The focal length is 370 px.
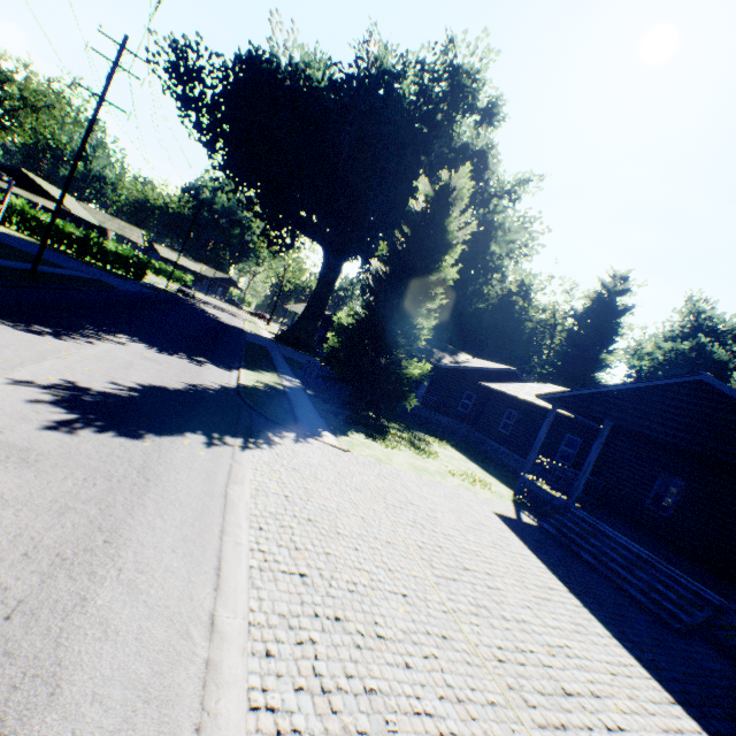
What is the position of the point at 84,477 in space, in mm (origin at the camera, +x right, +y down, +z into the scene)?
(-3915, 1517, 5082)

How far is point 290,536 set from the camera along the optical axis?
18.8 feet

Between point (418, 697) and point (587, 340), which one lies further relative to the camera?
point (587, 340)

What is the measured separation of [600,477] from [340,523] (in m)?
16.6

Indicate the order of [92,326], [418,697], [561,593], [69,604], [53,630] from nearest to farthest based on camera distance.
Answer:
[53,630], [69,604], [418,697], [561,593], [92,326]

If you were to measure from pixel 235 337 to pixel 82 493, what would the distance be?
25628 mm

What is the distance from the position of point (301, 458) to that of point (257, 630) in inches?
215

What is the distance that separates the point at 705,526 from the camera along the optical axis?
14031 millimetres

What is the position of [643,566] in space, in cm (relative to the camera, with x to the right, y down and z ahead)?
(788, 567, 1052)

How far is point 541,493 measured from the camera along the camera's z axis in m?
15.1

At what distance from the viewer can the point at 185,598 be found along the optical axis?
12.7ft

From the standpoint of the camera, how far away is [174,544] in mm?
4574

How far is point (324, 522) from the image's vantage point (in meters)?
6.60

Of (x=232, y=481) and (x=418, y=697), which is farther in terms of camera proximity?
(x=232, y=481)

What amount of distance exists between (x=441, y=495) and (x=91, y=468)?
30.4ft

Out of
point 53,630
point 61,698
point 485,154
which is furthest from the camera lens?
point 485,154

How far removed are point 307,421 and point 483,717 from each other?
9.74 meters

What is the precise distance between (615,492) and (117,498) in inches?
780

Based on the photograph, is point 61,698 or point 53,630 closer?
point 61,698

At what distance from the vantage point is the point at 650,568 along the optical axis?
34.8 ft

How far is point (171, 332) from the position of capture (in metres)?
19.1

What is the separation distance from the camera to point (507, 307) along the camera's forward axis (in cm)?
5041

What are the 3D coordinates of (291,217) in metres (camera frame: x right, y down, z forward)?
(-7.36, -14.45, 35.44)
